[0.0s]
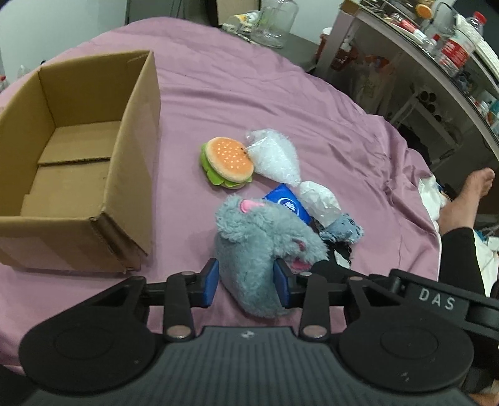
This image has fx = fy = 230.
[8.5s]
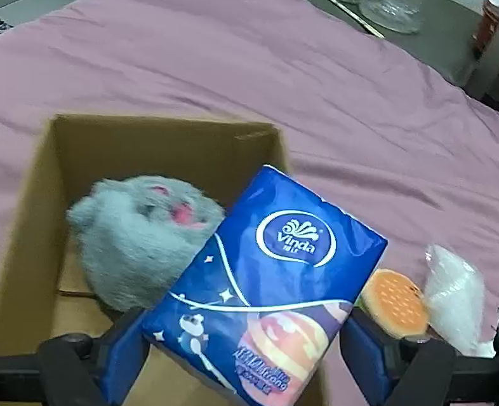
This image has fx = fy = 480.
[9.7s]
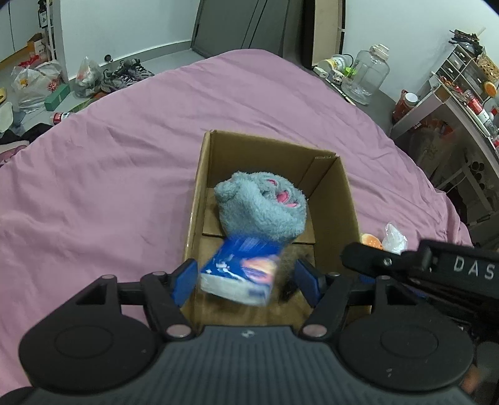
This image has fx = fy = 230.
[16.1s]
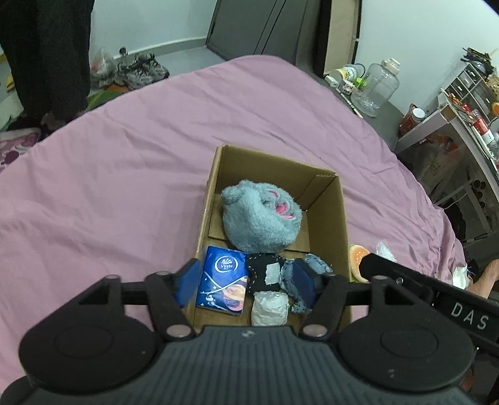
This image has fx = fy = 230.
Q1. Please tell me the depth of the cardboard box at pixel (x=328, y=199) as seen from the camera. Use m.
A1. about 0.289m

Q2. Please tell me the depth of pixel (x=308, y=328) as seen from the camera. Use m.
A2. about 0.061m

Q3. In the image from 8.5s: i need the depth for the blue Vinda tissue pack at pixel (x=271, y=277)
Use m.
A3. about 0.139m

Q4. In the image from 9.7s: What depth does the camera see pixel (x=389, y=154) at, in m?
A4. about 0.464m

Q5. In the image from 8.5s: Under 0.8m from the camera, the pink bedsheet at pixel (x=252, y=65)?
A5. yes

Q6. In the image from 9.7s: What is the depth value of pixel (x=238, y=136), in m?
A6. about 0.237m

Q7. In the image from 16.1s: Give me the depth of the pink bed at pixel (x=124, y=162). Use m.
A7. about 0.316m

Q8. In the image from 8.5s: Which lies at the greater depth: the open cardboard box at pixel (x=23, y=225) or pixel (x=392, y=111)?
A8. pixel (x=392, y=111)

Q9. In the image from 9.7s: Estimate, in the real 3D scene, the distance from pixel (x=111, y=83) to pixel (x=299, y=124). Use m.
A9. about 1.017m

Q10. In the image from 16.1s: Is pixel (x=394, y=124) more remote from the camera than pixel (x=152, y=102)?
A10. yes

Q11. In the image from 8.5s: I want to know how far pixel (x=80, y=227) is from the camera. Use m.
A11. about 0.282m

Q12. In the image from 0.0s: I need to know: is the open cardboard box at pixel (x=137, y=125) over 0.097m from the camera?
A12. yes

